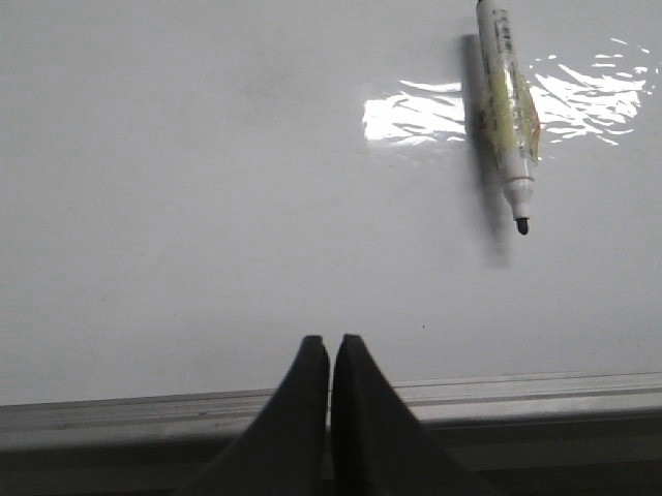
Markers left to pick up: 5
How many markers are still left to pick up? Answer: There are 5 markers left to pick up.
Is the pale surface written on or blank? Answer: Mostly blank
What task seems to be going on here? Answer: The gripper may be about to reach for the marker, though it isn't holding it yet.
How much distance separates the camera from the white marker at (506, 109)? Answer: 243 millimeters
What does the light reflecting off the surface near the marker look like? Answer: It forms bright white patches with wavy, streaky edges.
What's the depth of point (30, 377) in this frame? Answer: 233 millimeters
